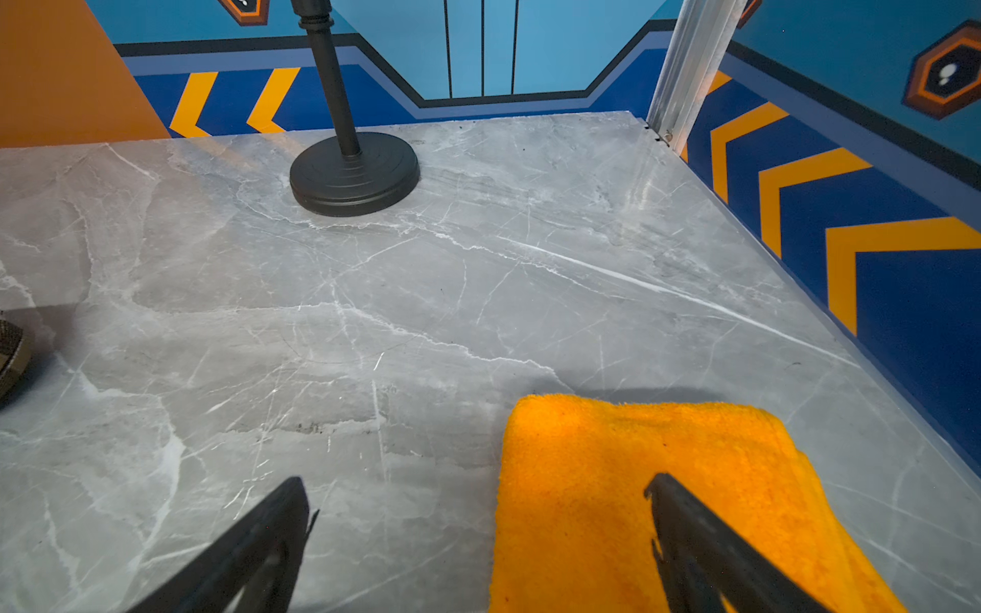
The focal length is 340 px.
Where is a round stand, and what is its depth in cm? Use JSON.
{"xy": [342, 186], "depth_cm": 28.6}
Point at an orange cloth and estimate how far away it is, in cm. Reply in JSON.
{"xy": [587, 452], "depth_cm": 13.8}
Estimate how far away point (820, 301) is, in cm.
29.0
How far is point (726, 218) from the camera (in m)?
0.286
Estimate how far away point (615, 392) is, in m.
0.190
